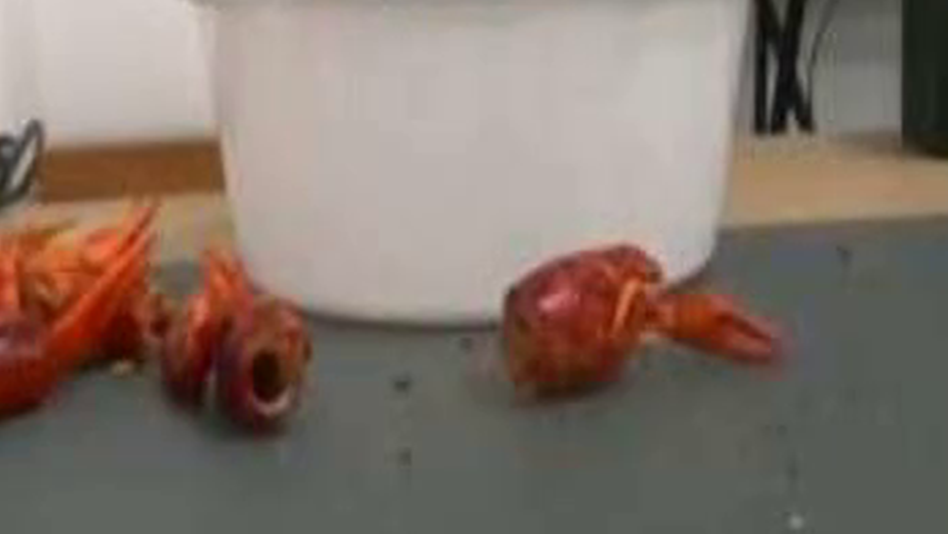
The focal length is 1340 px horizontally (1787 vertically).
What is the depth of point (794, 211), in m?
0.59
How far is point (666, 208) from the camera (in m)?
0.46
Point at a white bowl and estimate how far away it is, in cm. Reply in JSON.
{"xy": [475, 115], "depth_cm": 42.8}
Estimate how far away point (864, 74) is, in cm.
267.1
